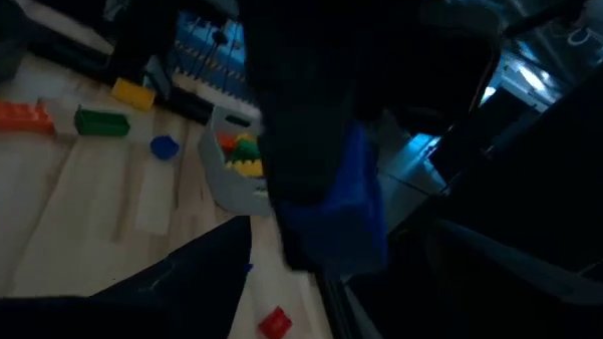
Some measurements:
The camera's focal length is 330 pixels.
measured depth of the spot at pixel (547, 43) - 3.646 metres.
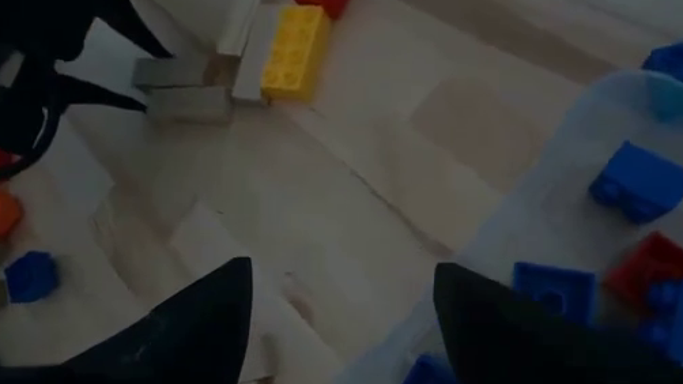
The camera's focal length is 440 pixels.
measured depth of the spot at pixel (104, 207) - 0.360 metres.
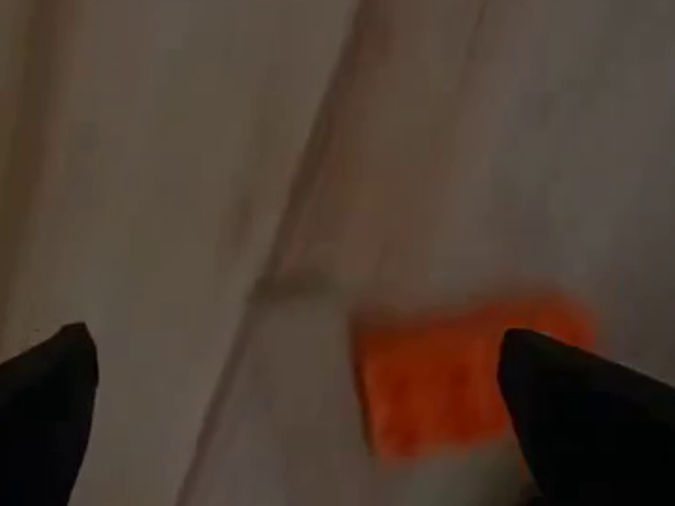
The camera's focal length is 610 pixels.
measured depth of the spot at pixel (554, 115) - 0.180 metres.
